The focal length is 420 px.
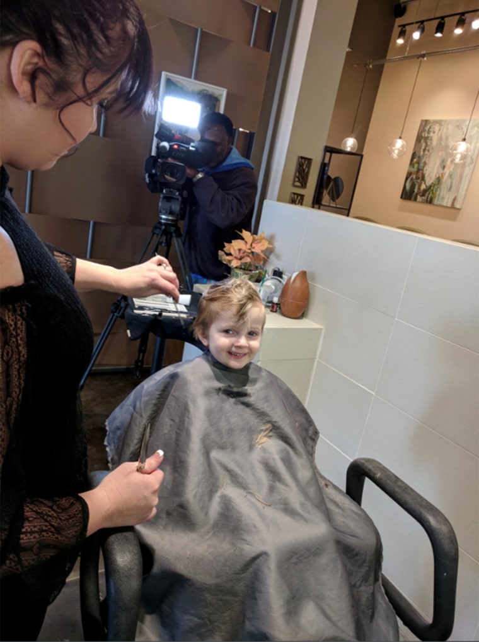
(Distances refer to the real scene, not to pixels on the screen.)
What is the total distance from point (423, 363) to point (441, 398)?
0.43 feet

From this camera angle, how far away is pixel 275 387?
137cm

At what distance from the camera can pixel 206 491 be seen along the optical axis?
1.08 m

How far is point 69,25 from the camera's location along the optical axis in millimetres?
444

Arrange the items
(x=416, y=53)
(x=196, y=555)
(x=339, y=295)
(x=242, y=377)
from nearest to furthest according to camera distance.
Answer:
(x=196, y=555) < (x=242, y=377) < (x=339, y=295) < (x=416, y=53)

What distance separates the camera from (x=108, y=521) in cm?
60

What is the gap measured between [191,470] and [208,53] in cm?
217

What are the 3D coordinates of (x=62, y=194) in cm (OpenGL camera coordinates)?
(-93, 66, -221)

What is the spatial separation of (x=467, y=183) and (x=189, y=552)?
423cm

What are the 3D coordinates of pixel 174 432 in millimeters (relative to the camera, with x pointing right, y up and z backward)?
(-183, -317, -1205)

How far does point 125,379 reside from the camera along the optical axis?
2.66 meters

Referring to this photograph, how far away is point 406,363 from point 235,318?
702 millimetres

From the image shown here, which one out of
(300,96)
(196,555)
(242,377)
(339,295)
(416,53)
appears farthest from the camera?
(416,53)

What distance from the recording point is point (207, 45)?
2.27m

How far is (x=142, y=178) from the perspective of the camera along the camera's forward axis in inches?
93.0

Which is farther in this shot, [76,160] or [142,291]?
[76,160]

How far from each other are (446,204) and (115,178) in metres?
3.34

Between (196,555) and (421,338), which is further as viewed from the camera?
(421,338)

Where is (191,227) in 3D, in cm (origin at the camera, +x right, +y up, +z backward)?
(-26, 50, -228)

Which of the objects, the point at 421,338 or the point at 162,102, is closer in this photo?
the point at 421,338

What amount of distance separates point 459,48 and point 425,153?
0.92 m

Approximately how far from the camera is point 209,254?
2270mm

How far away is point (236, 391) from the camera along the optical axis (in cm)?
131
